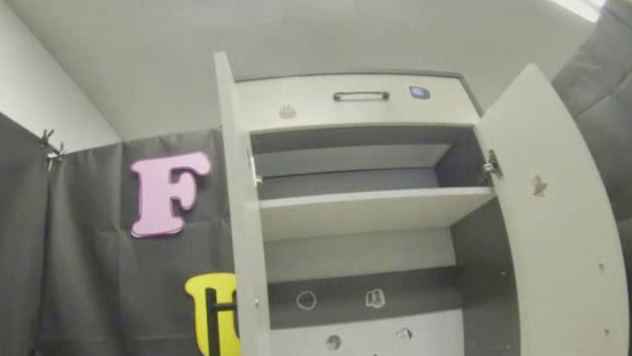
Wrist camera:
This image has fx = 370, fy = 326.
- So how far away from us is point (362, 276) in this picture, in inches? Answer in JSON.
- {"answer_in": 35.1}
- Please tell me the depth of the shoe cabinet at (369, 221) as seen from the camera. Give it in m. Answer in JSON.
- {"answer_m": 0.831}
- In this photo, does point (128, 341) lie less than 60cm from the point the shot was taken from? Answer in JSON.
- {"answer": false}
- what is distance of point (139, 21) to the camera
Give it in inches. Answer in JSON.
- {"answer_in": 76.4}
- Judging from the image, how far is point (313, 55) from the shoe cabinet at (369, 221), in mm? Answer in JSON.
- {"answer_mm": 2002}
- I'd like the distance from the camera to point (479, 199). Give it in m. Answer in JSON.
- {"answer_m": 0.766}
